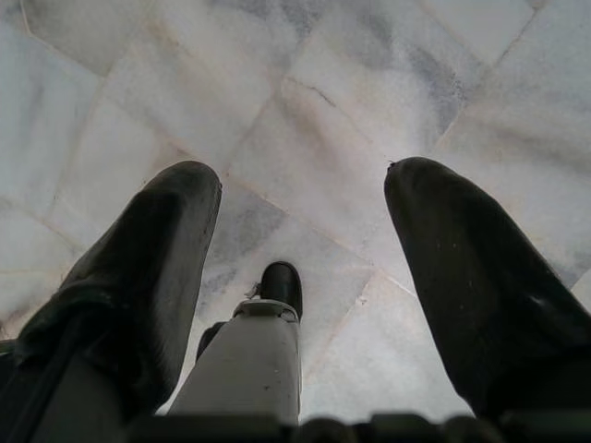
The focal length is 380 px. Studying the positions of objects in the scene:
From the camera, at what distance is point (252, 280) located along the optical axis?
2.154 ft

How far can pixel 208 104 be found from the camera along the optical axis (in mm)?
659

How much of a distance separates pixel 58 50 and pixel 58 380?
0.805 m

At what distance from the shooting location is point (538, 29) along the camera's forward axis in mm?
622

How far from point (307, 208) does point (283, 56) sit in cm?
26.7

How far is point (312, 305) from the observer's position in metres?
0.649

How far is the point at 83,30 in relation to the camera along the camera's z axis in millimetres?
675

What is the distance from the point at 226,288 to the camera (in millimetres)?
660

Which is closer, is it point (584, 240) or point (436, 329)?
point (436, 329)

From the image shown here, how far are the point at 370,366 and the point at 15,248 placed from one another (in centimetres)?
69.0

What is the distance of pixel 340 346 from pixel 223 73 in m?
0.521

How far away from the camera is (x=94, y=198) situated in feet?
2.234

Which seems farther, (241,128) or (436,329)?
(241,128)

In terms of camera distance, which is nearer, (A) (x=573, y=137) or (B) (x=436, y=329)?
(B) (x=436, y=329)

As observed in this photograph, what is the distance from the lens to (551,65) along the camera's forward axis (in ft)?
2.046

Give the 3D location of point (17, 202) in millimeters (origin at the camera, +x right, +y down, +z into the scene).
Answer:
(-522, -27, 696)

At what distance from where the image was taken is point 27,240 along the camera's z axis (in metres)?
0.695

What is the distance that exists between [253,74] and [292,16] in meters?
0.120

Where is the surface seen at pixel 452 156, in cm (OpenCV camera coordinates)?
(27.1, -10.4, 63.8)

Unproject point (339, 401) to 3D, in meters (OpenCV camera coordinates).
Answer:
(0.077, 0.322, 0.648)

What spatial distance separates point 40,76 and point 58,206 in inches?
9.56
